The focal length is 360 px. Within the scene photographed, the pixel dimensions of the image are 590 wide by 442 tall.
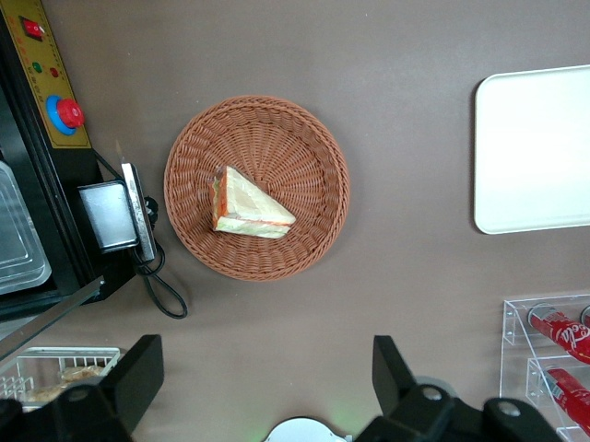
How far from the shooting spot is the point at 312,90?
0.580 meters

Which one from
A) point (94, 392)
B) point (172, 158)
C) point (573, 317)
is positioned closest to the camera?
point (94, 392)

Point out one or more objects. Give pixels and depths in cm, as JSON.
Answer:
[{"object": "tray", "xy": [529, 152], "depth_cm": 59.8}, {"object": "sandwich", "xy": [248, 206], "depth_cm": 52.4}, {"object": "basket", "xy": [300, 173], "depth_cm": 59.4}]

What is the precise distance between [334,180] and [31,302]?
19.40 inches

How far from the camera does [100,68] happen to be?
0.572m

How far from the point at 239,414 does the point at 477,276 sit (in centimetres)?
53.6

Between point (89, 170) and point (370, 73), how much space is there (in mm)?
480

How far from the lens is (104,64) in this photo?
57.1 cm

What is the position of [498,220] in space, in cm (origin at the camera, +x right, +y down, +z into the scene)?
(35.2, -0.9, 62.3)

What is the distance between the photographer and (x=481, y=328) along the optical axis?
673mm

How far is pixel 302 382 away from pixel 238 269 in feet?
0.914

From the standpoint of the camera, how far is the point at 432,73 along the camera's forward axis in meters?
0.574

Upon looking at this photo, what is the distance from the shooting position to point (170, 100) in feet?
1.915

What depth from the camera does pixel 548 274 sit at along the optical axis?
0.649 metres

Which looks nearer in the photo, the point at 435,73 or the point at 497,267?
the point at 435,73

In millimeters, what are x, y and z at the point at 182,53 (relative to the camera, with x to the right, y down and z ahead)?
(-184, -275, 568)

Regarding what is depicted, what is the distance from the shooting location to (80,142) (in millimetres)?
560

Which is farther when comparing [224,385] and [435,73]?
[224,385]
